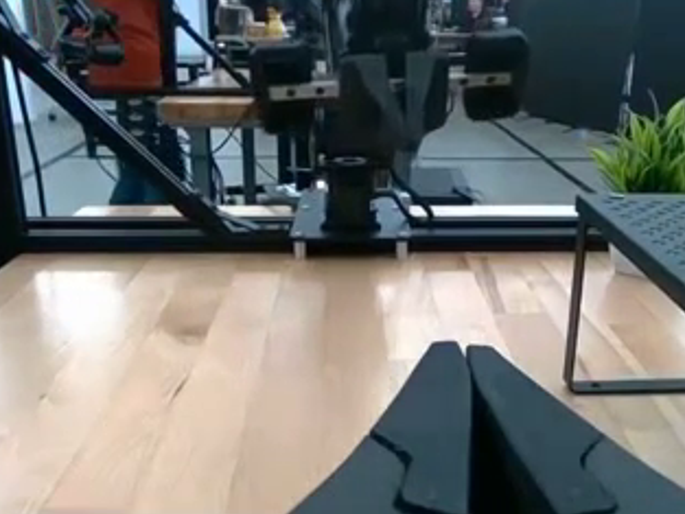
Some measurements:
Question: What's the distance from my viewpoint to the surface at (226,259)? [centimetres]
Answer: Somewhere near 75.1 cm.

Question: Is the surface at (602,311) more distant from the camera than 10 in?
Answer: Yep

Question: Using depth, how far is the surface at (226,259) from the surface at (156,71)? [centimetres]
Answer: Around 137.8 cm, point to point.

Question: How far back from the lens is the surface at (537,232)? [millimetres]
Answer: 775 mm from the camera.

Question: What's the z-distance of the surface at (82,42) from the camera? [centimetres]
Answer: It's about 191.9 cm away.

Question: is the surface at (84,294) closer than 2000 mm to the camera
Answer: Yep

